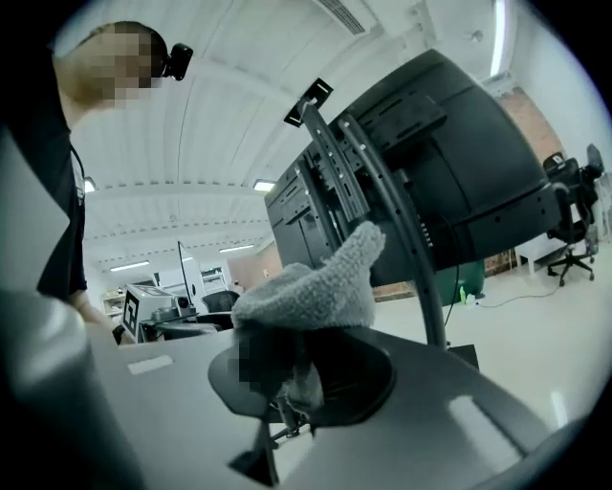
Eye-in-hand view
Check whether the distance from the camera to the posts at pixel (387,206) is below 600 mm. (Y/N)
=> Y
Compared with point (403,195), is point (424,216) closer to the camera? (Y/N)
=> N
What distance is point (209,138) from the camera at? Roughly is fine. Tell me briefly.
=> The camera depth at point (209,138) is 1322 mm.
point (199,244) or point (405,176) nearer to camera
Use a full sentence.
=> Looking at point (199,244) and point (405,176), what sits nearer the lens is point (405,176).
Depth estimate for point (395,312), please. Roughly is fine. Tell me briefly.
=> From the lens, point (395,312) is about 2050 mm away.
